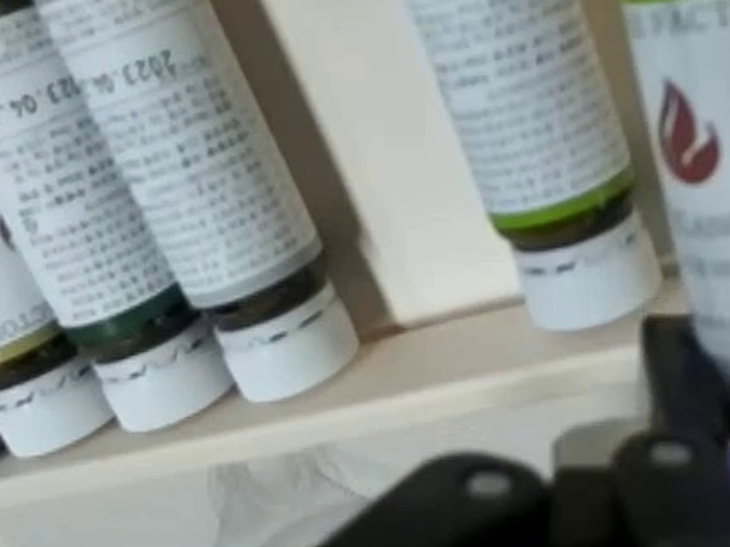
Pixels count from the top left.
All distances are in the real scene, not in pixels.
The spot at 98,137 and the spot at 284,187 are 3.1 centimetres apart.
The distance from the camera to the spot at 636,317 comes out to 18.8 centimetres.
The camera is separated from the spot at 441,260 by 21.8 centimetres.
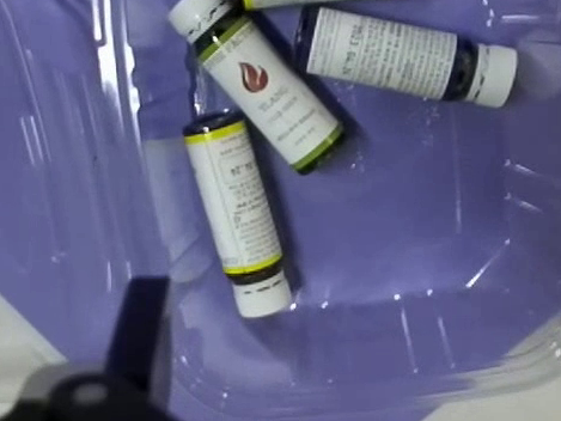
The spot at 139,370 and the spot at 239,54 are 20.8 centimetres apart.
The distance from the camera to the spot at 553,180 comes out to 35.0 centimetres.
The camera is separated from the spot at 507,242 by 35.8 centimetres.
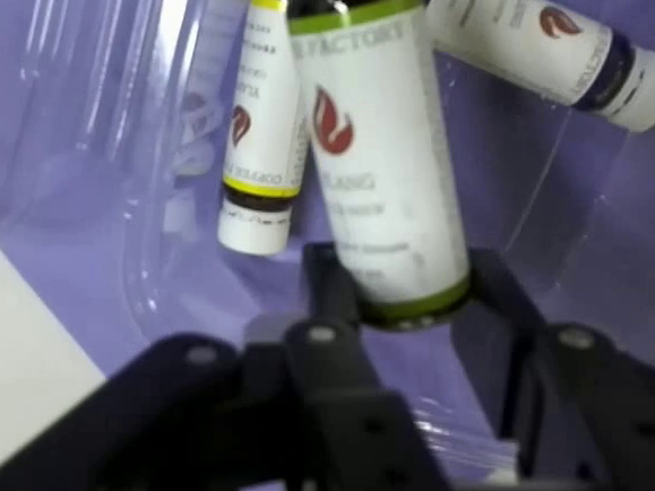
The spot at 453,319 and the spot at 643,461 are 6.6 centimetres apart.
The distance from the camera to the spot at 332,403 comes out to 10.4 centimetres.
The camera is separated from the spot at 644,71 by 23.5 centimetres.
